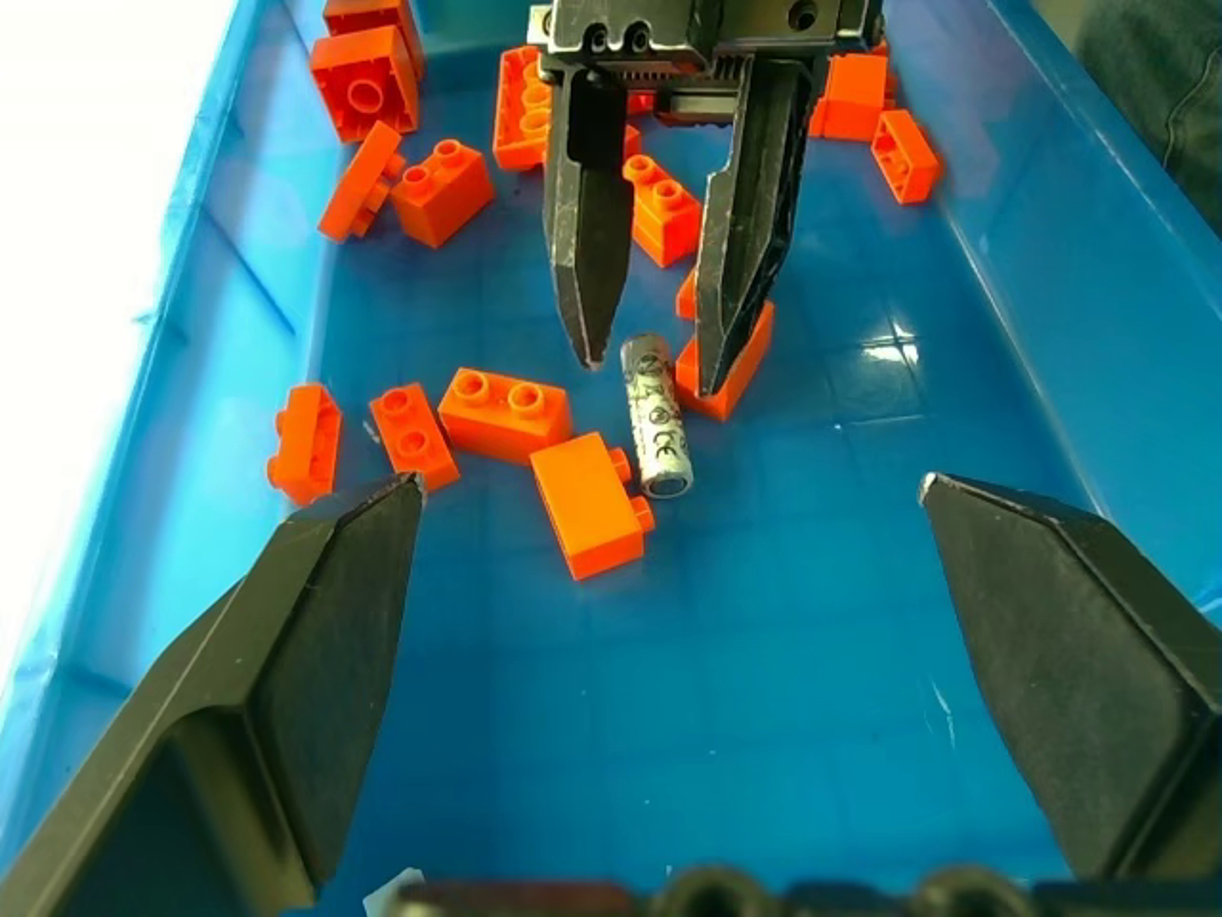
Of two statements, 'the blue bin seen at (821, 631) is left of the centre' and 'the blue bin seen at (821, 631) is right of the centre', which is false, the second or the first?
Answer:
the first
Pushing it toward the image centre, which direction does the blue bin seen at (821, 631) go: right or left?
Answer:
left
